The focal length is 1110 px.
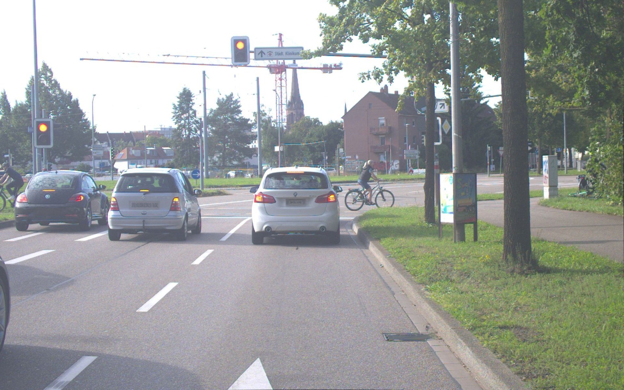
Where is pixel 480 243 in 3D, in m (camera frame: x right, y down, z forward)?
(3.01, 0.92, 19.68)

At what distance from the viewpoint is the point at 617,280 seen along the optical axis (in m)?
13.2

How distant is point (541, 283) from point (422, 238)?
313 inches

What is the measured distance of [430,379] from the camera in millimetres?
8314

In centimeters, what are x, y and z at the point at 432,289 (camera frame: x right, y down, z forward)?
(146, 117, 1329)

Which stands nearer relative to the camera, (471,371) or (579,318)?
(471,371)

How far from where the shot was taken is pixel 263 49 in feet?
128

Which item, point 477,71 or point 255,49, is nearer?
point 477,71

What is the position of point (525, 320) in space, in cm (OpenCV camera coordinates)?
(201, 120, 1035)

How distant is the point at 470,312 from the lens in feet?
35.1

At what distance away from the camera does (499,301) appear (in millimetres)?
11663

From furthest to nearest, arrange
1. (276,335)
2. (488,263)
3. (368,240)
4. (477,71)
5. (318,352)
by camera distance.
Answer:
(368,240) > (477,71) > (488,263) > (276,335) > (318,352)

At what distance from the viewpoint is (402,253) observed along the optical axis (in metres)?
18.1

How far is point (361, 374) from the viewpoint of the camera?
8572 mm

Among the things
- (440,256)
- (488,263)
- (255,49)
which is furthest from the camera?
(255,49)

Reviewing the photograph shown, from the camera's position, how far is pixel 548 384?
23.9 ft

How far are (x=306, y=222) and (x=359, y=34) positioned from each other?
226 inches

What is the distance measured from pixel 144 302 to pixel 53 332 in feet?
8.22

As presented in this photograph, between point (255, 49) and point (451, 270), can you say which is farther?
point (255, 49)

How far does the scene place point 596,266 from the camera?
14.7m

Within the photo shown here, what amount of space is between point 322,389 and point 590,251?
10398mm

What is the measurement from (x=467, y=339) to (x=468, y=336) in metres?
0.05

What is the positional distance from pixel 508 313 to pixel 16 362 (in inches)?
183
